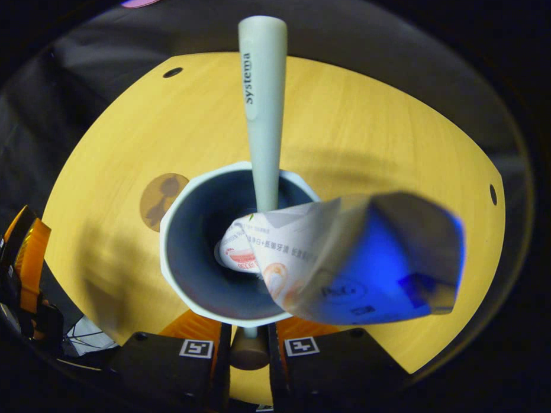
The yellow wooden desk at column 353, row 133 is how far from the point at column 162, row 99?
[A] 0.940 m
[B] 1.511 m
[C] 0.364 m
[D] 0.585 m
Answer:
C
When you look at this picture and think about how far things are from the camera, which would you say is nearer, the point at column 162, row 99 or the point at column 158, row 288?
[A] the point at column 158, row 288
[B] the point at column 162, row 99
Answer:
A
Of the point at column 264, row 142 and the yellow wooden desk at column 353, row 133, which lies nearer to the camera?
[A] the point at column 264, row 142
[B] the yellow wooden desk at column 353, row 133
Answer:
A
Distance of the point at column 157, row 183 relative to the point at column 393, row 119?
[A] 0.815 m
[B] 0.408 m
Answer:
B
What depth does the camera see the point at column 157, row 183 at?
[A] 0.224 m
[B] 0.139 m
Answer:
A
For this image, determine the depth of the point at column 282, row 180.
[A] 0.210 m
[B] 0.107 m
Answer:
B
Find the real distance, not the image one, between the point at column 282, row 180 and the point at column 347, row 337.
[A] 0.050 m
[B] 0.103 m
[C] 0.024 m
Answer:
B
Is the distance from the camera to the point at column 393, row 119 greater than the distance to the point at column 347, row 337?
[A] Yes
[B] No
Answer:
A
